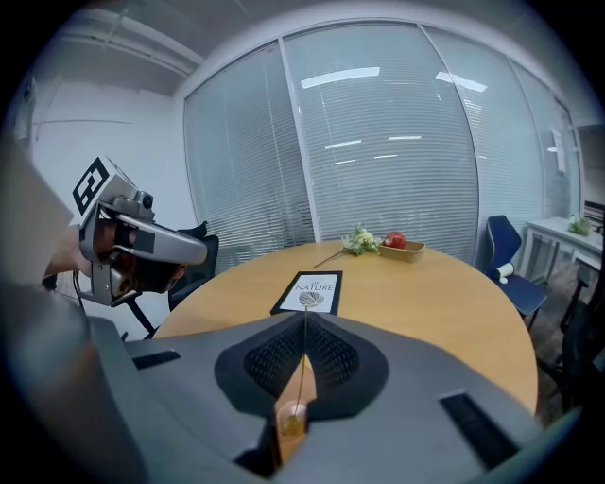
Question: What's the z-distance of point (x=221, y=203) from the camera?
Answer: about 103.3 cm

Question: Please tell me the depth of point (x=311, y=287) as seen from the camera.
Answer: about 39.2 cm

Question: quick check: point (x=263, y=166) or point (x=388, y=152) closer to cam?
Answer: point (x=388, y=152)

Question: distance from camera to point (x=299, y=229)?
Answer: about 92.8 cm

Question: Pick the farther one: point (x=384, y=216) or point (x=210, y=159).
Answer: point (x=210, y=159)

